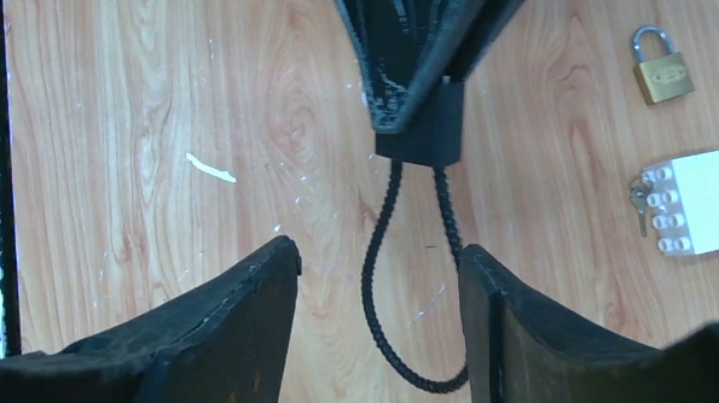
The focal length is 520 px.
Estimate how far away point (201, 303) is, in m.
0.10
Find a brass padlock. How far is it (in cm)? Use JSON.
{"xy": [664, 76], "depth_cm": 37.0}
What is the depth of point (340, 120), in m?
0.34
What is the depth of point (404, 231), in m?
0.33
